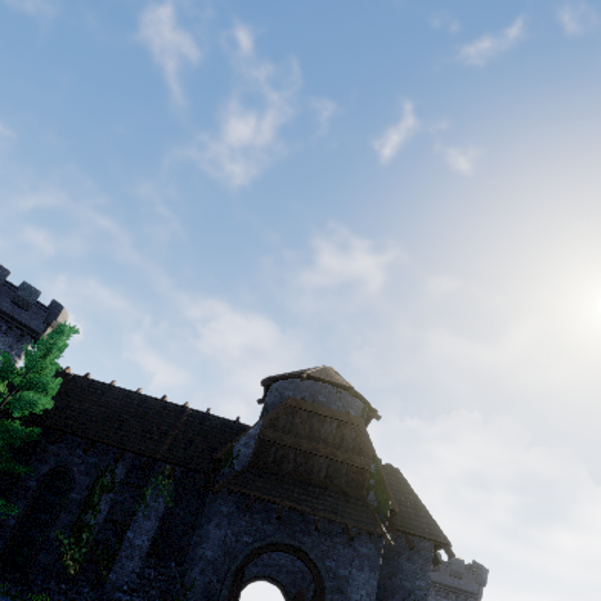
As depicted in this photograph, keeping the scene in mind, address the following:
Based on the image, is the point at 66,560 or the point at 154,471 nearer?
the point at 66,560

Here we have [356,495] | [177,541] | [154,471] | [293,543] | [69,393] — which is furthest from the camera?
[69,393]

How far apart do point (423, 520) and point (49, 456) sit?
1582cm

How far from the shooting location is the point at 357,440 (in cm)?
1881

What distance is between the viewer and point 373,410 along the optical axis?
80.5 ft

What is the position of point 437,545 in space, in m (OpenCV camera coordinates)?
(5.80, 10.48, 19.72)

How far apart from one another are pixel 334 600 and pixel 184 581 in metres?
4.95

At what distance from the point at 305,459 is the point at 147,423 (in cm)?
790

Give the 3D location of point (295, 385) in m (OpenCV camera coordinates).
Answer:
(-0.22, 4.43, 23.82)

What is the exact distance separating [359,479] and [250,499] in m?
4.26

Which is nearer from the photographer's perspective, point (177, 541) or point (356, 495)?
point (356, 495)

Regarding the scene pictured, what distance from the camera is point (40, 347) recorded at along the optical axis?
19.4 m

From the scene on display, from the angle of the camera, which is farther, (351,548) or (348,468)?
(348,468)

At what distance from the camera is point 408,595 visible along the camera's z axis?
1836 cm

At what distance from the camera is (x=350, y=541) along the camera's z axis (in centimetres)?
1655

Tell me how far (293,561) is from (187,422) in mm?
10749

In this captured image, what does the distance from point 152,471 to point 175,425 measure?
8.11ft

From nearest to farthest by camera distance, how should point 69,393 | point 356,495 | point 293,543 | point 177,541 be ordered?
point 293,543 < point 356,495 < point 177,541 < point 69,393

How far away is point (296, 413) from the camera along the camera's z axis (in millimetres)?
19201

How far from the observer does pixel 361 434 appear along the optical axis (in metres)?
18.9

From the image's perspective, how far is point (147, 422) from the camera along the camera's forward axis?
21.8 m

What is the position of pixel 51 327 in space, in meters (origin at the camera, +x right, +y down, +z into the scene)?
(-19.42, 2.54, 38.93)

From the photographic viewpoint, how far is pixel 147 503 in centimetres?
1917
